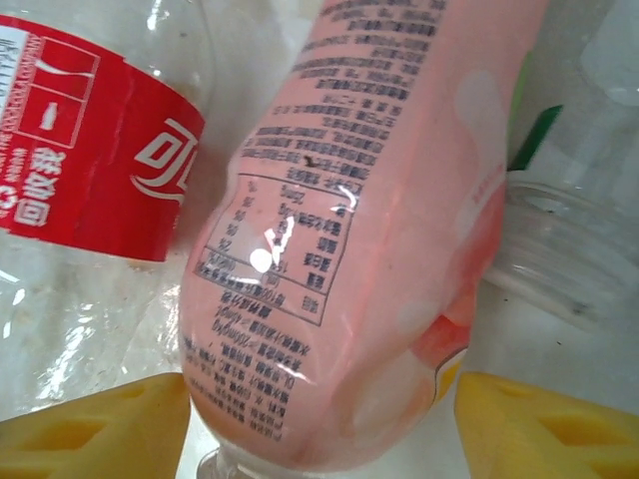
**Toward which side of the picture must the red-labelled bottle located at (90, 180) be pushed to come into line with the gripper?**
Right.

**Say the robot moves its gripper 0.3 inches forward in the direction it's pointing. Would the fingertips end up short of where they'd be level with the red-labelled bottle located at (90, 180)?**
Yep.

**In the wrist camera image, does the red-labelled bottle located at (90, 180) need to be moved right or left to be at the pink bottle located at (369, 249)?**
Right.

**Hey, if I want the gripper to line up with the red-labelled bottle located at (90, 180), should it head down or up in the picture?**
Up.

